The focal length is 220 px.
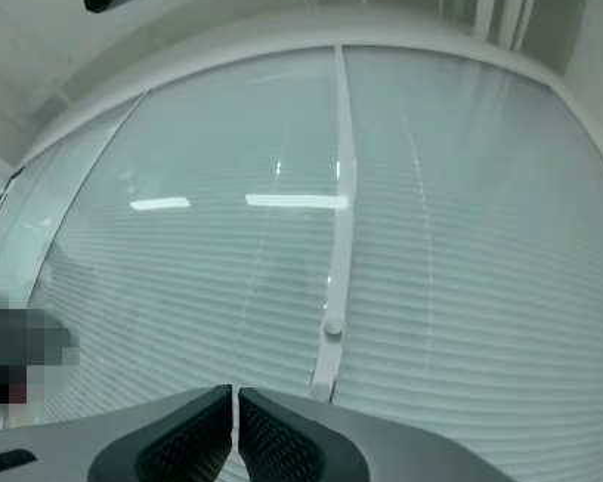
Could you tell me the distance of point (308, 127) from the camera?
64.9 cm

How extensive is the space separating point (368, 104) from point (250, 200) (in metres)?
0.491

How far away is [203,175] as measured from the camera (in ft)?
1.967

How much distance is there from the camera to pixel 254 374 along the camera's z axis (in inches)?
13.81

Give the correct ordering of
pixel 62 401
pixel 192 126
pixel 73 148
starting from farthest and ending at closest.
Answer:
pixel 73 148 > pixel 192 126 > pixel 62 401

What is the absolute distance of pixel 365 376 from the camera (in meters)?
0.332

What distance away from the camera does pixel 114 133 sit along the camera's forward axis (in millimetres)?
854

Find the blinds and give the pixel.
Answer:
[455,266]

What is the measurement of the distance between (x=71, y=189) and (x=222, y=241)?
3.094 ft

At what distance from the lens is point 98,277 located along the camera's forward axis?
463 millimetres

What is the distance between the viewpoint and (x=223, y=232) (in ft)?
1.634

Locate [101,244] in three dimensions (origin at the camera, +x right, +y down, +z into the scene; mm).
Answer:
(-617, -9, 519)

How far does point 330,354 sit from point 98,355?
556mm

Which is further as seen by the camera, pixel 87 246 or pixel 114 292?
pixel 87 246

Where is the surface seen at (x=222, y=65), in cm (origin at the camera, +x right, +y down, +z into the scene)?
(-35.1, -94.9, 100.5)

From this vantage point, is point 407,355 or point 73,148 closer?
point 407,355

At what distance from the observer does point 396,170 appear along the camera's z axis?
0.533 meters

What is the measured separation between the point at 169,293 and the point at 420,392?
0.529 meters
